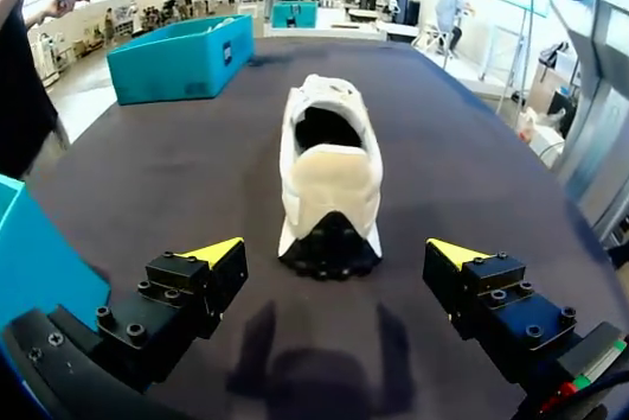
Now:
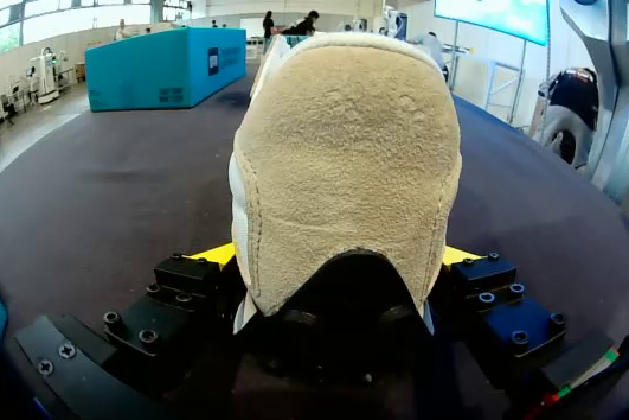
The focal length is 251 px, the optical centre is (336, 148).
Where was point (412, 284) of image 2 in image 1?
[354, 226]
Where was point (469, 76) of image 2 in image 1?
[471, 37]
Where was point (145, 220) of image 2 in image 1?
[209, 198]
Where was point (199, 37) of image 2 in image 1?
[215, 37]
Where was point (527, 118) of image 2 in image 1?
[527, 83]
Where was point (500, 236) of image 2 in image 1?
[436, 206]
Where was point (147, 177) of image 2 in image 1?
[199, 166]
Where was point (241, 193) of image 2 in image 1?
[289, 193]
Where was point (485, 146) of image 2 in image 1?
[451, 130]
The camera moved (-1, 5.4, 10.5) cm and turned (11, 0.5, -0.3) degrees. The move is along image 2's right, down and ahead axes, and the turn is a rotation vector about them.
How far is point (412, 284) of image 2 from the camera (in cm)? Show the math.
Match in image 1: (354, 226)
Lens distortion: too large to triangulate
Estimated depth ≈ 6.2 cm
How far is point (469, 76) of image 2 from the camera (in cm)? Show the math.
Match in image 1: (471, 37)
Lens distortion: too large to triangulate
Estimated depth ≈ 361.0 cm
